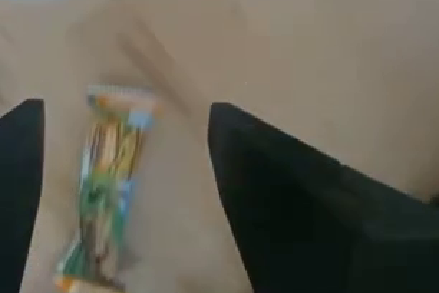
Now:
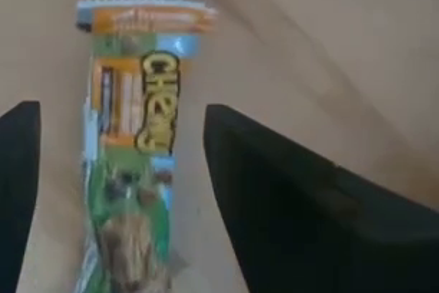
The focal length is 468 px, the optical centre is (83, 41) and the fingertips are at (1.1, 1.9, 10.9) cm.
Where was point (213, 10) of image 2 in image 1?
[163, 101]
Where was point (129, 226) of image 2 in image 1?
[100, 220]
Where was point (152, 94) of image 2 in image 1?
[121, 144]
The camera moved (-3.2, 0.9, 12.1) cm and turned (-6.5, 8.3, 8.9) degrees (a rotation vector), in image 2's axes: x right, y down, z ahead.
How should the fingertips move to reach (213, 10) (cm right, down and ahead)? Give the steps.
Same point in image 1: (163, 101)
Lens distortion: small
Without the rotation = (163, 101) rotated by (6.5, -8.3, -8.9) degrees = (98, 40)
Shift in x = 98 - 213 = -115 px
Pixels from centre = 98 - 83 = 15 px
Depth = (focal length × move right - pixels from centre × move ahead) / shift = (468 × (-3.2) - 15 × 12.1) / (-115) = (-1497.6 - 181.5) / (-115) = -1679.1 / (-115) = 14.6 cm
Right of the camera = (x - centre x) × depth / focal length = (213 - 83) × 14.6 / 468 = 4.1 cm
Down from the camera = (y - centre y) × depth / focal length = (10 - 41) × 14.6 / 468 = -1.0 cm
Offset = (right, down, depth) - fingertips = (4.1, -1.0, 14.6) - (1.1, 1.9, 10.9) = (3.0, -2.9, 3.7) cm
Between the fingers? no
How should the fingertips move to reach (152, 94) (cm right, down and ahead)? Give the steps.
Same point in image 1: (121, 144)
Lens distortion: small
Without the rotation = (121, 144) rotated by (6.5, -8.3, -8.9) degrees = (64, 88)
Shift in x = 64 - 152 = -88 px
Pixels from centre = 64 - 83 = -19 px
Depth = (focal length × move right - pixels from centre × move ahead) / shift = (468 × (-3.2) - (-19) × 12.1) / (-88) = (-1497.6 - (-229.9)) / (-88) = -1267.7 / (-88) = 14.4 cm
Right of the camera = (x - centre x) × depth / focal length = (152 - 83) × 14.4 / 468 = 2.1 cm
Down from the camera = (y - centre y) × depth / focal length = (94 - 41) × 14.4 / 468 = 1.6 cm
Offset = (right, down, depth) - fingertips = (2.1, 1.6, 14.4) - (1.1, 1.9, 10.9) = (1.0, -0.3, 3.5) cm
Between the fingers? no
